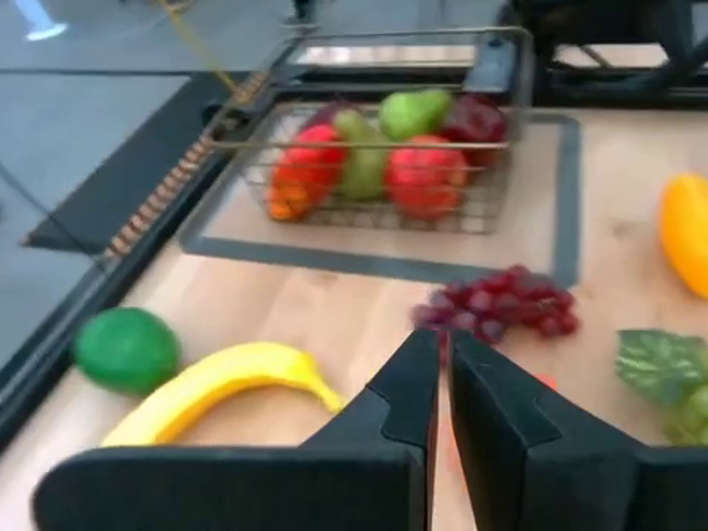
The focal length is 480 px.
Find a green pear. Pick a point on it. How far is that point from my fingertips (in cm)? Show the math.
Where the fingertips would meet: at (438, 353), depth ~ 11.0 cm
Green pear: at (366, 161), depth ~ 47.7 cm
Ahead = object depth - fingertip depth = 47.7 - 11.0 = 36.7 cm
Right of the fingertips ~ -3.8 cm
Down from the fingertips ~ -12.7 cm
Straight-line distance = sqrt(ahead**2 + right**2 + down**2) = sqrt(36.7**2 + (-3.8)**2 + (-12.7)**2) = 39.0 cm
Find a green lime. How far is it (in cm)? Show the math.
Pixel: (127, 348)
Edges: (92, 317), (160, 384)
Span in pixels = sqrt((160 - 92)**2 + (384 - 317)**2) = 95 px
Physical span ~ 7.7 cm
Depth = focal length * physical span / span in pixels = 480 * 7.7 / 95 = 38.9 cm
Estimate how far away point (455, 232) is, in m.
0.477
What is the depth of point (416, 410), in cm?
6.8
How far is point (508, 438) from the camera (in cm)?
6.3
